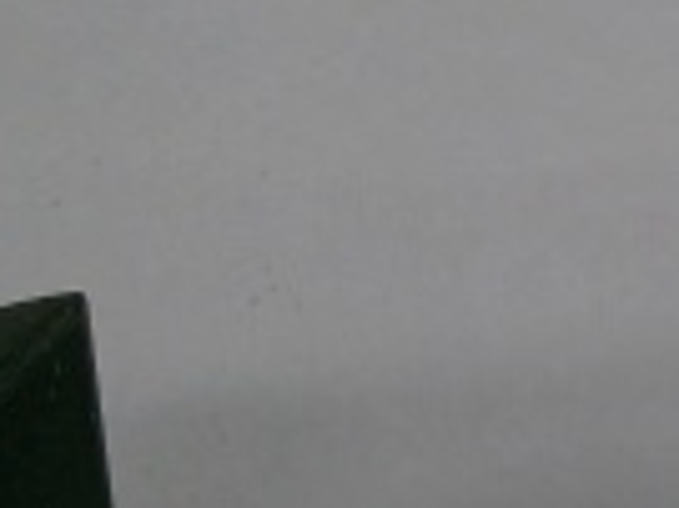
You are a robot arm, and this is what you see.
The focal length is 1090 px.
In terms of distance to the camera, between the spot at pixel (x=163, y=82) and the spot at pixel (x=183, y=389) the larger belongs to the spot at pixel (x=163, y=82).
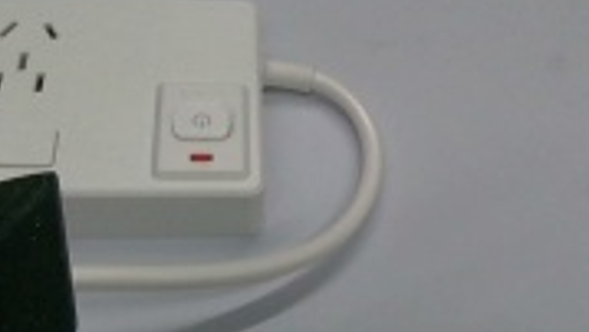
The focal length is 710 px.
In terms of distance to the camera, between the spot at pixel (x=149, y=254) and the spot at pixel (x=304, y=83) the larger belongs to the spot at pixel (x=304, y=83).
